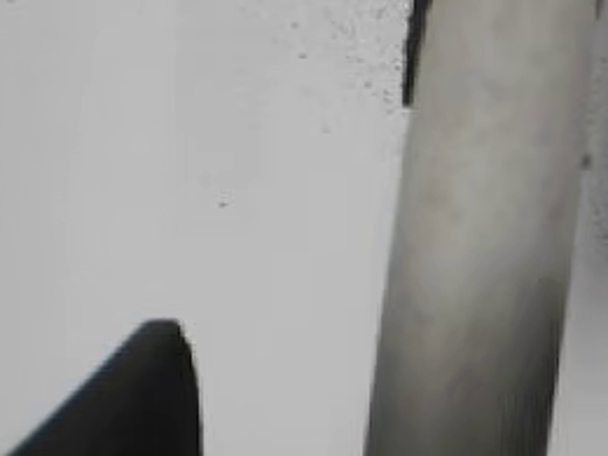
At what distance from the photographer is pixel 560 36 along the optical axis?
9.9 centimetres

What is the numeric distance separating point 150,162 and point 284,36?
1.76 inches

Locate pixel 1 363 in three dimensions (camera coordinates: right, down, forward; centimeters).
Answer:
(-7.5, 3.3, 29.9)

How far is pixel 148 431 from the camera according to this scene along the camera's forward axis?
4.07 inches

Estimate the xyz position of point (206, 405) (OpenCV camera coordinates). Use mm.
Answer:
(-24, 44, 296)

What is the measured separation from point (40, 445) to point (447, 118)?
0.043 metres

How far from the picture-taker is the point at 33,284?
28.8 cm

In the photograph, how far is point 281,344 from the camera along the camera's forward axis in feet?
0.934

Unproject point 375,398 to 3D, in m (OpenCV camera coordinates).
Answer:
(0.007, 0.017, 0.115)

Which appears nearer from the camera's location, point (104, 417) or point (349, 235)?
point (104, 417)

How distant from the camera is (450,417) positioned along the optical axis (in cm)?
10.9

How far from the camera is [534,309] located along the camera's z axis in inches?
4.25

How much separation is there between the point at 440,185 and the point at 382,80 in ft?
0.496

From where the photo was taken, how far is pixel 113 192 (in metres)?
0.274

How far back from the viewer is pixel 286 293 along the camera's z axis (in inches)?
10.96

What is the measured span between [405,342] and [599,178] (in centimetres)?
15.6

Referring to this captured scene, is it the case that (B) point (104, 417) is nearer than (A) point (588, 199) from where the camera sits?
Yes

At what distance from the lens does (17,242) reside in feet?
0.930

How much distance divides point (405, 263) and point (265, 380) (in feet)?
0.609

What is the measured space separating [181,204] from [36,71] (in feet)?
0.144
